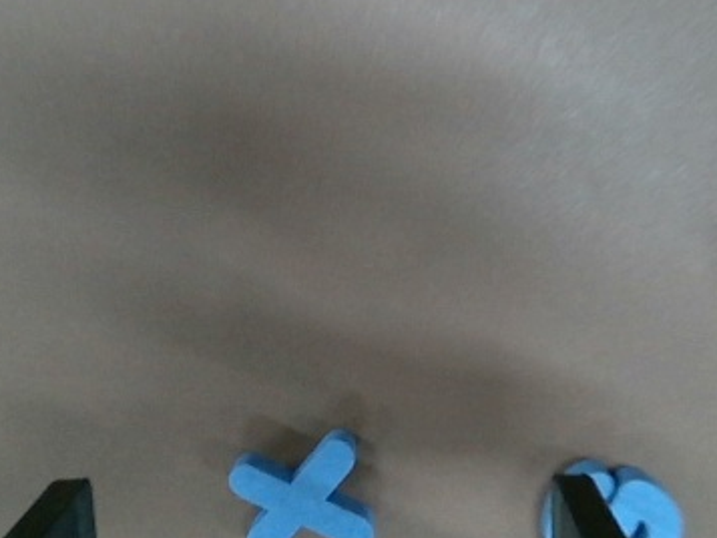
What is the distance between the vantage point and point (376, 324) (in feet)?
0.614

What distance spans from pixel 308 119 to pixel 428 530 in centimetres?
10.5

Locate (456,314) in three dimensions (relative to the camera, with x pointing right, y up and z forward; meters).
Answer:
(0.023, -0.010, 0.185)

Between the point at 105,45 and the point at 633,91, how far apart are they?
0.398 feet

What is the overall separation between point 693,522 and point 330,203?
11.8 cm

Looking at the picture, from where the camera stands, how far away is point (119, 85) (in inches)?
7.05

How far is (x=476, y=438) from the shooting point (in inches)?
7.54

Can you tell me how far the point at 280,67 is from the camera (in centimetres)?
17.6

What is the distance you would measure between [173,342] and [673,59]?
13.4 centimetres

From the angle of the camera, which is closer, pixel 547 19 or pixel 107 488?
pixel 547 19

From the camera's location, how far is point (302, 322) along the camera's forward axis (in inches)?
7.41

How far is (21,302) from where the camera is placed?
0.192 metres

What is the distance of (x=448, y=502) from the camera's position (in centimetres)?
19.6

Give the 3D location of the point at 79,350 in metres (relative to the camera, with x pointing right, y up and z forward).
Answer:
(-0.068, -0.020, 0.194)

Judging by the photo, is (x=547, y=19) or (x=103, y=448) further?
(x=103, y=448)

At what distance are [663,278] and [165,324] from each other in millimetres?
119

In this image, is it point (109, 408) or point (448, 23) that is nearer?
point (448, 23)

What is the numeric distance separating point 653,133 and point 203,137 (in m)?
0.103

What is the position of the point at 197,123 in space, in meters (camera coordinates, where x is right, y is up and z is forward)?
(-0.037, 0.034, 0.180)

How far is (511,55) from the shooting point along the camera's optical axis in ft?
0.562

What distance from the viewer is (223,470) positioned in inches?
7.80
